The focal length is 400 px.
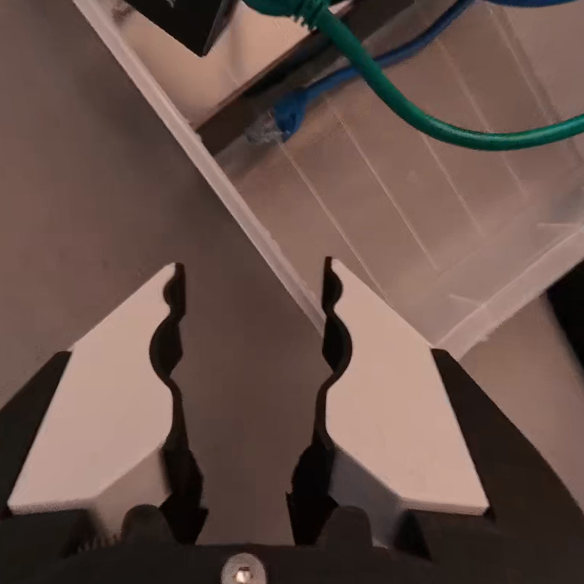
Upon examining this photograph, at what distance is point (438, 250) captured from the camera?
0.24 m

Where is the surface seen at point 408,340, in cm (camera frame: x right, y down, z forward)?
(2.7, 1.2, 9.8)

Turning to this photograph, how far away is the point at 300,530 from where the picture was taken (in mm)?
243

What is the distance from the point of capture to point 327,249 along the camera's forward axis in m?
0.23

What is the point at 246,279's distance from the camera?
0.722ft

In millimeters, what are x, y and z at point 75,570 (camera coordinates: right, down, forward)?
(-28, 36, 48)

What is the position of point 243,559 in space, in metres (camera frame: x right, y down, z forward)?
(-0.007, 0.035, 0.051)

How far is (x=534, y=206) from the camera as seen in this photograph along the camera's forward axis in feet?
0.84

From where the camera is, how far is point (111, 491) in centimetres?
6.1

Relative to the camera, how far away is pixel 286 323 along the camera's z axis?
0.749 feet

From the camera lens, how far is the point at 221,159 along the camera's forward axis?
210 mm

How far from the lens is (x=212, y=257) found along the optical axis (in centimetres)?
21.4
